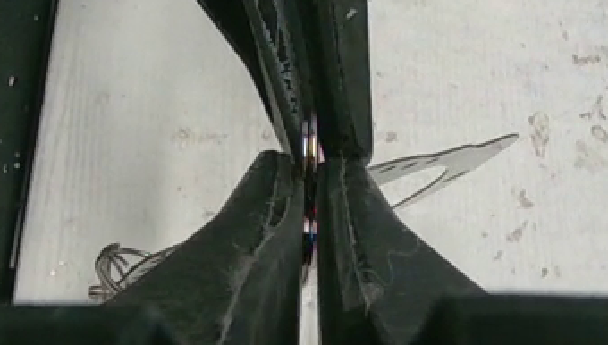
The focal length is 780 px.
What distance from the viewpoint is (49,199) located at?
1.046ft

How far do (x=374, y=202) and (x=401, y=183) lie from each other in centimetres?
23.6

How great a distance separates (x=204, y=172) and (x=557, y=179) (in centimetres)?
16.3

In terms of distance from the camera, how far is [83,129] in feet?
1.075

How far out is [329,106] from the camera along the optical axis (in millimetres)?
141

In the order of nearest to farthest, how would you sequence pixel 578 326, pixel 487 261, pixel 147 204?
pixel 578 326 < pixel 147 204 < pixel 487 261

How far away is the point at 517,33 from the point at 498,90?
0.034 metres

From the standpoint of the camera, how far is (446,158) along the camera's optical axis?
35.6 centimetres

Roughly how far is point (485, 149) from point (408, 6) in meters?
0.078

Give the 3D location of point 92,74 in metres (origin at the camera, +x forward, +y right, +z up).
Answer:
(0.334, -0.091, 0.043)

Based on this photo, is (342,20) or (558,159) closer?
(342,20)

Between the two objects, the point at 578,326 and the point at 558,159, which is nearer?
the point at 578,326

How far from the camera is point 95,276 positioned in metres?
0.315

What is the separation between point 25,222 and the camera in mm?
315

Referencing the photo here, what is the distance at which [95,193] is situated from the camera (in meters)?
0.323

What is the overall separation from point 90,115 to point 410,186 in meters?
0.142

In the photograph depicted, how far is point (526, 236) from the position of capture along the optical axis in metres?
0.354

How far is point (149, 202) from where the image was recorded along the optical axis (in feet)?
1.070

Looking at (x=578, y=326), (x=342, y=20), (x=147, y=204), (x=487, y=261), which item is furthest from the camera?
(x=487, y=261)

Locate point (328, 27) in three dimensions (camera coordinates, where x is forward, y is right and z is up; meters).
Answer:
(0.134, 0.004, 0.025)

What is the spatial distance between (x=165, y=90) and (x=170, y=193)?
0.046 meters

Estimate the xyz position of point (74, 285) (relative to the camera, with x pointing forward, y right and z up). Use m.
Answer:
(0.313, -0.089, -0.043)
